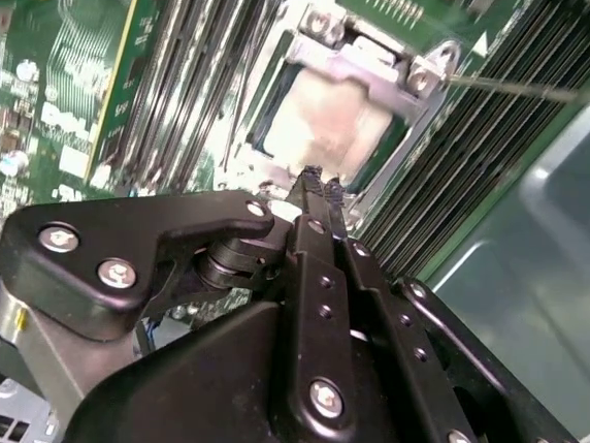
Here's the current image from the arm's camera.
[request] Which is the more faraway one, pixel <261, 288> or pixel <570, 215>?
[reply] pixel <570, 215>
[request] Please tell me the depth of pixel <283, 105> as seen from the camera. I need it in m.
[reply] 0.165
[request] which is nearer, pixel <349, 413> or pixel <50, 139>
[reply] pixel <349, 413>
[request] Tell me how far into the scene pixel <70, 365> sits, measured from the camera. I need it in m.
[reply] 0.063
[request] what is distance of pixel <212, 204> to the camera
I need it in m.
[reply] 0.105
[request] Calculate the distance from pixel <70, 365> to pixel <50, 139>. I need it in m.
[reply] 0.152
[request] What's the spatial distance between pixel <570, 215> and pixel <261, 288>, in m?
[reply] 0.127
